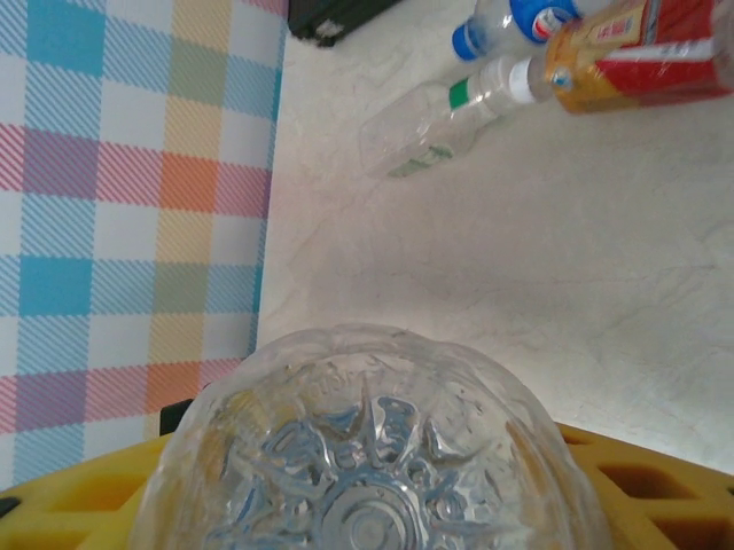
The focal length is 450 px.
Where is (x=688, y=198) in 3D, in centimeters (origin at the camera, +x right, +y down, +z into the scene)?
(19.5, -4.6, 26.6)

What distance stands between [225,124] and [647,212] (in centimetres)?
65.2

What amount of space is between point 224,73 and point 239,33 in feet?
0.236

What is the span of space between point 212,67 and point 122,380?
0.527 metres

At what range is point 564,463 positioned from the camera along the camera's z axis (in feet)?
0.231

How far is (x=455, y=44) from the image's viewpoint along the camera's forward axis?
1.217 feet

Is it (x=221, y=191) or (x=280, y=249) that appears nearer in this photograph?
(x=280, y=249)

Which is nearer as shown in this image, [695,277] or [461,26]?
[695,277]

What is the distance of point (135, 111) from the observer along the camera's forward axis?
2.189 ft

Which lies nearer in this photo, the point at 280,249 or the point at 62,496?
the point at 62,496

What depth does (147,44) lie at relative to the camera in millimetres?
661

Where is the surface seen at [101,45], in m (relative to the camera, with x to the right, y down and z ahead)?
(-0.367, -0.327, 0.629)

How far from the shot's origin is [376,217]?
1.683 ft

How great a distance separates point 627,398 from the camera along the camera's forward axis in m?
0.290

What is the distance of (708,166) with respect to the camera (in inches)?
10.18

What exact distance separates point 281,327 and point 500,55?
49.6cm

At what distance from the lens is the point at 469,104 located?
1.142 feet
